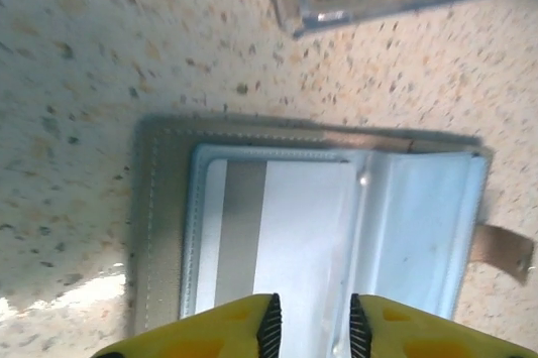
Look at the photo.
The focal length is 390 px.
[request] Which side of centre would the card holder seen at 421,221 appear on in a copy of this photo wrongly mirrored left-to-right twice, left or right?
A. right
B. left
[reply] A
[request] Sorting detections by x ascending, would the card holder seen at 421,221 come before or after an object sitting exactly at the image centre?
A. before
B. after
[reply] B
